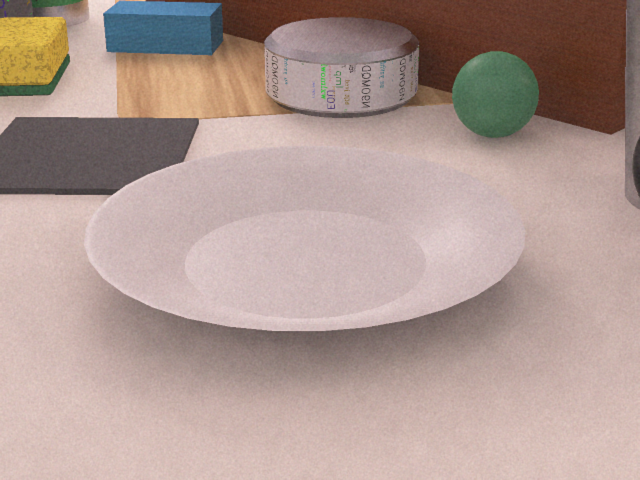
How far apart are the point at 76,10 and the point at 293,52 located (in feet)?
0.833

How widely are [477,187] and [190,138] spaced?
16.6cm

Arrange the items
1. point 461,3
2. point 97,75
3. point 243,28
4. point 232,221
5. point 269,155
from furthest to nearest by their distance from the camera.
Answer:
point 243,28
point 97,75
point 461,3
point 269,155
point 232,221

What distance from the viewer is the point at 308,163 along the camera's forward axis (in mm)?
471

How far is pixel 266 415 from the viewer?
0.326m

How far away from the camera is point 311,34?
0.591m

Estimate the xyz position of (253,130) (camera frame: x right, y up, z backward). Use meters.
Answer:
(-0.034, 0.057, -0.557)

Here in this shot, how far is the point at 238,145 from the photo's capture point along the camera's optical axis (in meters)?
0.537

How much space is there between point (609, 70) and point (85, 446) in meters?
0.340

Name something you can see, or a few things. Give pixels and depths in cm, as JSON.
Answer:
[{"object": "can", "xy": [341, 67], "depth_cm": 55.6}, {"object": "ball", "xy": [495, 94], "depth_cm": 51.8}]

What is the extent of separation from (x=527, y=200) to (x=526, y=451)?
0.605 ft

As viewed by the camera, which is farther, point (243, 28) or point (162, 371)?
point (243, 28)

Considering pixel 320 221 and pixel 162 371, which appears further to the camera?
pixel 320 221

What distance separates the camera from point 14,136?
21.29 inches

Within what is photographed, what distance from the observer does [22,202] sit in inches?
18.63

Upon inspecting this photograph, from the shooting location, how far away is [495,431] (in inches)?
12.52

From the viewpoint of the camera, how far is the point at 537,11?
1.817 feet

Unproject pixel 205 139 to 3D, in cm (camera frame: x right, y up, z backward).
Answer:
(-5.8, 5.1, -54.5)
